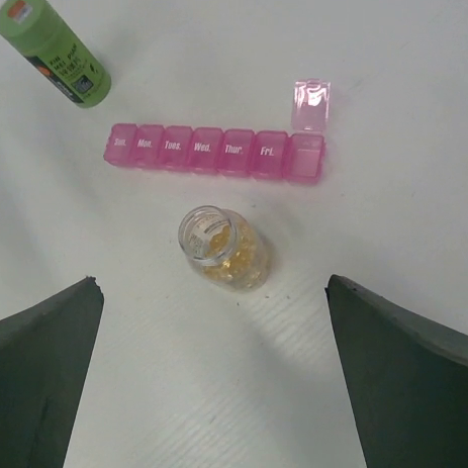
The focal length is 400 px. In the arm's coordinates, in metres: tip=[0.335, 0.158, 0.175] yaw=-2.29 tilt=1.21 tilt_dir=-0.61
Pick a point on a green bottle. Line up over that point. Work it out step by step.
Green bottle: pixel (27, 20)
Spot straight below the gripper: (279, 327)
Error right in the image ≈ -0.181 m
Error up in the image ≈ 0.246 m
Image right, in the arm's axes = (cos(yaw), sin(yaw)) = (cos(-2.29), sin(-2.29)) = (-0.659, -0.752)
Image up, in the arm's axes = (-sin(yaw), cos(yaw)) = (0.752, -0.659)
Move = error right × image right + error up × image up = -0.181 × (-0.659, -0.752) + 0.246 × (0.752, -0.659) = (0.304, -0.026) m
New position = tip + move = (0.335, 0.158) + (0.304, -0.026) = (0.639, 0.132) m
Distance to move = √(0.304² + (-0.026)²) = 0.305 m
Lined up to begin with (within 0.02 m)? 0.305 ≥ 0.02, so no
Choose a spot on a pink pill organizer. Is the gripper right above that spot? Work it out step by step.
Pink pill organizer: pixel (265, 155)
Spot straight below the gripper: (279, 327)
Error right in the image ≈ -0.001 m
Error up in the image ≈ 0.135 m
Image right, in the arm's axes = (cos(yaw), sin(yaw)) = (cos(-2.29), sin(-2.29)) = (-0.659, -0.752)
Image up, in the arm's axes = (-sin(yaw), cos(yaw)) = (0.752, -0.659)
Move = error right × image right + error up × image up = -0.001 × (-0.659, -0.752) + 0.135 × (0.752, -0.659) = (0.102, -0.088) m
New position = tip + move = (0.335, 0.158) + (0.102, -0.088) = (0.437, 0.070) m
Distance to move = √(0.102² + (-0.088)²) = 0.135 m
Lined up (within 0.02 m)? 0.135 ≥ 0.02, so no
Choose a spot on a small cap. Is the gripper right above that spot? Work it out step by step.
Small cap: pixel (310, 111)
Spot straight below the gripper: (279, 327)
Error right in the image ≈ 0.038 m
Error up in the image ≈ 0.163 m
Image right, in the arm's axes = (cos(yaw), sin(yaw)) = (cos(-2.29), sin(-2.29)) = (-0.659, -0.752)
Image up, in the arm's axes = (-sin(yaw), cos(yaw)) = (0.752, -0.659)
Move = error right × image right + error up × image up = 0.038 × (-0.659, -0.752) + 0.163 × (0.752, -0.659) = (0.098, -0.136) m
New position = tip + move = (0.335, 0.158) + (0.098, -0.136) = (0.433, 0.022) m
Distance to move = √(0.098² + (-0.136)²) = 0.168 m
Lined up (within 0.02 m)? 0.168 ≥ 0.02, so no
